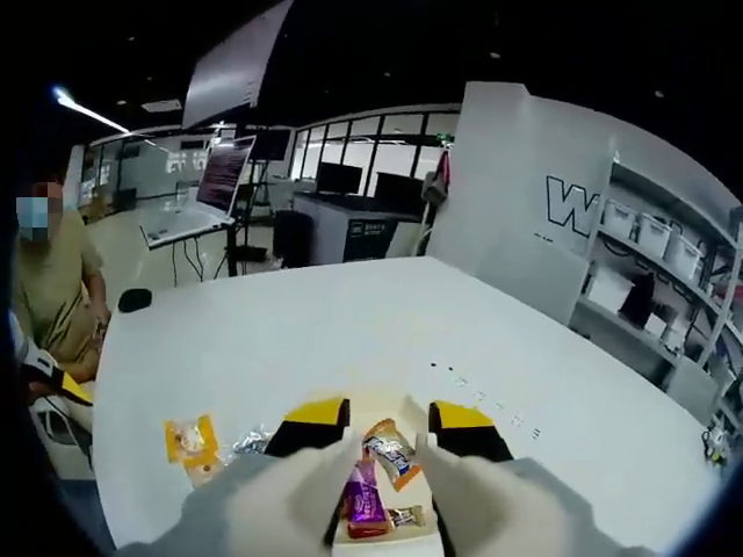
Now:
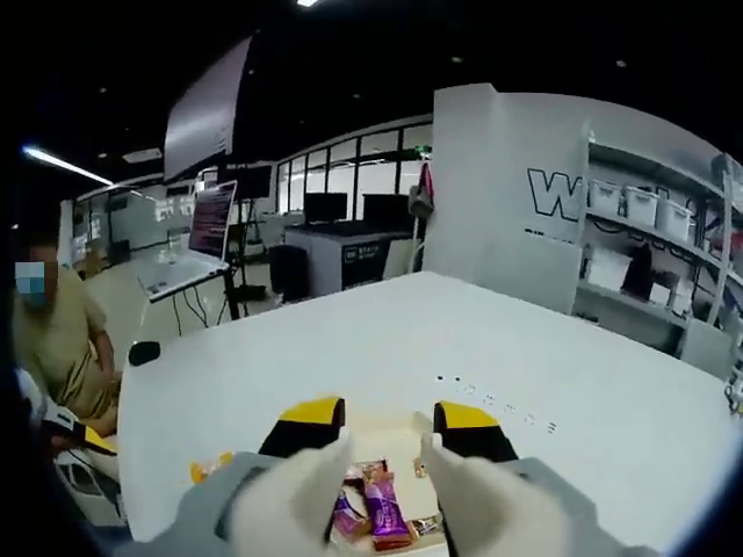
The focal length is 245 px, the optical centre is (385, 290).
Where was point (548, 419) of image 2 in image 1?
[534, 425]
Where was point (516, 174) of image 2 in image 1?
[534, 178]
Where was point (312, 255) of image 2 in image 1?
[318, 225]
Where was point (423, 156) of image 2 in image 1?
[444, 144]
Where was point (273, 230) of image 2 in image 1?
[282, 194]
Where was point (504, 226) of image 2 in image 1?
[514, 227]
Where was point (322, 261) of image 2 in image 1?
[327, 232]
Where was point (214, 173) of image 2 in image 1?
[232, 131]
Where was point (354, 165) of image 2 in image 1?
[373, 142]
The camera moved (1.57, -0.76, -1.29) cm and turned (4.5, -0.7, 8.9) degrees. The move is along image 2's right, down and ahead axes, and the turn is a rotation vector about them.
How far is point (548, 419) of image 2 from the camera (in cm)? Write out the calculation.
In image 1: (534, 425)
Lens distortion: too large to triangulate
Depth ≈ 30.9 cm
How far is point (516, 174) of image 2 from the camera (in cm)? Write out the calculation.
In image 1: (534, 178)
Lens distortion: too large to triangulate
Depth ≈ 201.2 cm
